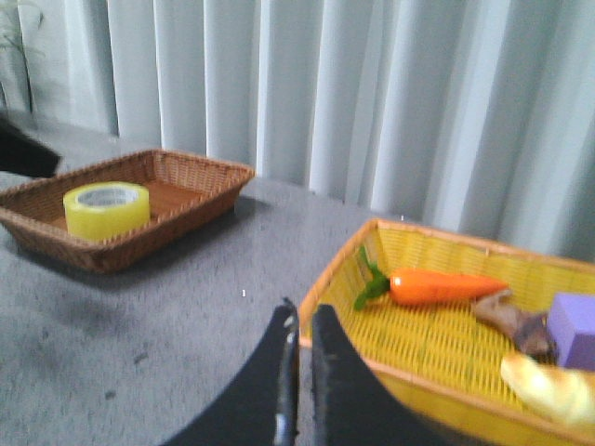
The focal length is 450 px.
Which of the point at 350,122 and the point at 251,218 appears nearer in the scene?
the point at 251,218

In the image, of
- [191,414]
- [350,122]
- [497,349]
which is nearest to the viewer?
[191,414]

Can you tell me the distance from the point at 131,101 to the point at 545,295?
0.957 meters

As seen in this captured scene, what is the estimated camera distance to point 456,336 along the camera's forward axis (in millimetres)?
490

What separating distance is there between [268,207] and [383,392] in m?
0.729

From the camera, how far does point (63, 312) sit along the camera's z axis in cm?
50.8

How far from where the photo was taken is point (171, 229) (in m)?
0.619

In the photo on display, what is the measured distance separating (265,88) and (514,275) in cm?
55.7

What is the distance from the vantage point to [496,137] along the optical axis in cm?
70.2

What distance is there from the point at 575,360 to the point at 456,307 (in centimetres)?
13.6

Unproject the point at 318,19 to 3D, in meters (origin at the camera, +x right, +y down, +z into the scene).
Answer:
(0.031, -0.344, 0.811)

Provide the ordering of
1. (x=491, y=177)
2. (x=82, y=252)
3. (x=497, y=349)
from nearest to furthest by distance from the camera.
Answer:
(x=497, y=349) < (x=82, y=252) < (x=491, y=177)

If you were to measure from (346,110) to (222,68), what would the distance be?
283mm

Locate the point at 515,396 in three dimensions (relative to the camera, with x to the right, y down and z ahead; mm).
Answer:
(195, 166, 417)

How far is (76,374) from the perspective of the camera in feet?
1.393

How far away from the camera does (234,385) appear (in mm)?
78

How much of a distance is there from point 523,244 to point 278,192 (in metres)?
0.431

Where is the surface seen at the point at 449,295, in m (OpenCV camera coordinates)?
(0.169, 0.094, 0.521)

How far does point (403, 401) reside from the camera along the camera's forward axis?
387 millimetres

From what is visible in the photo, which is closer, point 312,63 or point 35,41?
point 312,63

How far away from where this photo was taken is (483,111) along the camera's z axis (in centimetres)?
68.6

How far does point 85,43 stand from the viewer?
1078 millimetres

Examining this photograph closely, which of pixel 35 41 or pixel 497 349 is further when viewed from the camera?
pixel 35 41
